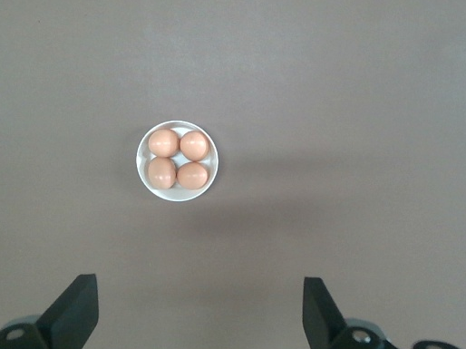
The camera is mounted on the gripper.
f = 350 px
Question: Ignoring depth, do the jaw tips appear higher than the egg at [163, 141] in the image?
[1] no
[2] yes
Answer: [1] no

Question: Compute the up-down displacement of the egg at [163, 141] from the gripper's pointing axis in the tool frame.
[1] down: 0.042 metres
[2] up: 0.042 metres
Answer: [2] up: 0.042 metres

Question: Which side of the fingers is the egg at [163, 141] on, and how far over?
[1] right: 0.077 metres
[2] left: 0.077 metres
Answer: [2] left: 0.077 metres

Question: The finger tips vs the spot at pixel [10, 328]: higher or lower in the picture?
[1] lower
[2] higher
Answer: [2] higher

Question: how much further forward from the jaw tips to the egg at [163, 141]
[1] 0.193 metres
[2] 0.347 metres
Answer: [2] 0.347 metres

